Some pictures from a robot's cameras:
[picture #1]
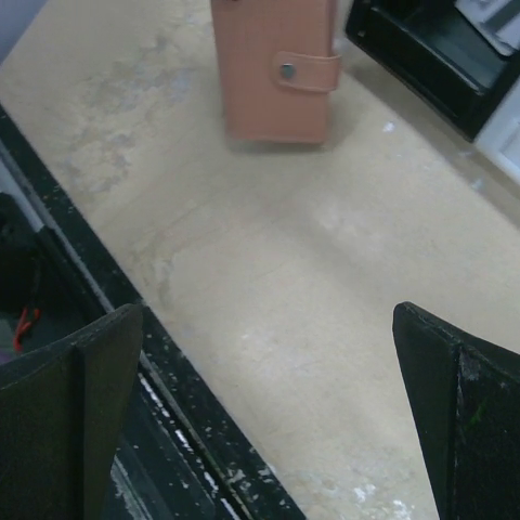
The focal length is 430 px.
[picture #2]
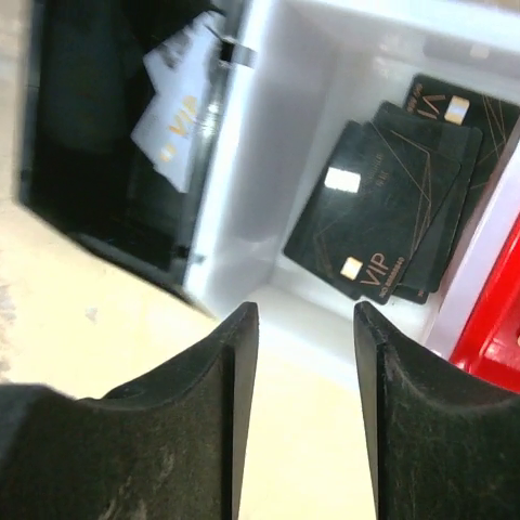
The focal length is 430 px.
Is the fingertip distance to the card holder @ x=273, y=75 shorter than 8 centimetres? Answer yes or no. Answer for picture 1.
no
